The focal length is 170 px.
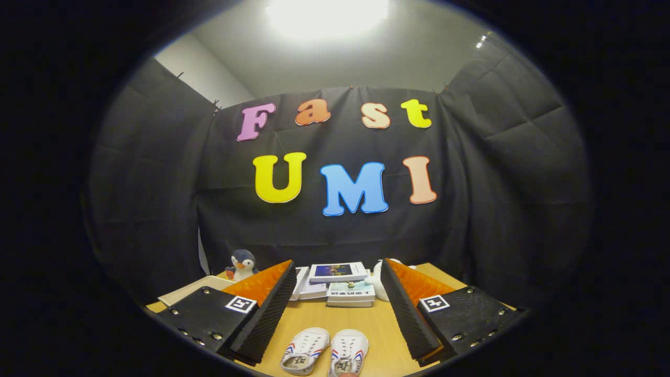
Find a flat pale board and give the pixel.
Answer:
(192, 287)

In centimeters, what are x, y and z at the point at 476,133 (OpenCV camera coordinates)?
(85.5, -44.7, 75.7)

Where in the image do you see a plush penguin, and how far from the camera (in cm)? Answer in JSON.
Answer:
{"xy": [242, 265], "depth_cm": 55.1}

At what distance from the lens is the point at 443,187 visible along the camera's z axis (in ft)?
3.08

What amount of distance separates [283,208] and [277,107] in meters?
0.82

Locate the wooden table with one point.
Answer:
[377, 324]

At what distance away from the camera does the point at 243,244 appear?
36.35 inches

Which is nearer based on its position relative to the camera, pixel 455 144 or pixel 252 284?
pixel 252 284

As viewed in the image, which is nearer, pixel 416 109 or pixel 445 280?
pixel 445 280

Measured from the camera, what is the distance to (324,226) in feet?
3.08

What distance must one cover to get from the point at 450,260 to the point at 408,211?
47.9 centimetres

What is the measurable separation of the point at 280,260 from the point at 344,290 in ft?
1.80

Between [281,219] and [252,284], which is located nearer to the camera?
[252,284]

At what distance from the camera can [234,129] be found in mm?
1001

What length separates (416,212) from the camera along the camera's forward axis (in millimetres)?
933

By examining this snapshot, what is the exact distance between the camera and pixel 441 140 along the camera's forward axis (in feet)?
3.18

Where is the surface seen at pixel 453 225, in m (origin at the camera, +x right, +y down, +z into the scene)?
(0.697, 0.214, 0.883)

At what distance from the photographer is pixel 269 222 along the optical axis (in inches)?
37.09

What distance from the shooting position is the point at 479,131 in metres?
0.72

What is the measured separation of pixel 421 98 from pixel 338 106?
67.5cm
